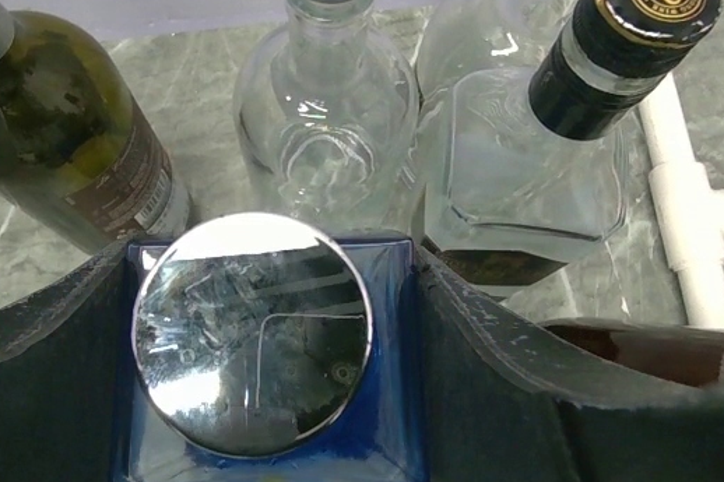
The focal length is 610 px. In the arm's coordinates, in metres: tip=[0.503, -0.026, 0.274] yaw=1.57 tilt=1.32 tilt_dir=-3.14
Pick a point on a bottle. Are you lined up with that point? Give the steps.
Bottle: pixel (324, 97)
Spot straight below the gripper: (303, 381)
Error right in the picture ≈ 0.012 m
Error up in the picture ≈ 0.099 m
Picture right, in the arm's axes = (cos(yaw), sin(yaw)) = (cos(1.57), sin(1.57)) = (0.001, 1.000)
Picture up, in the arm's axes = (-sin(yaw), cos(yaw)) = (-1.000, 0.001)
Move = error right × picture right + error up × picture up = 0.012 × (0.001, 1.000) + 0.099 × (-1.000, 0.001) = (-0.099, 0.012) m
Goal = tip + move = (0.503, -0.026) + (-0.099, 0.012) = (0.404, -0.014) m
Length of the move = √((-0.099)² + 0.012²) = 0.100 m
Lined up (within 0.02 m)? 0.100 ≥ 0.02, so no
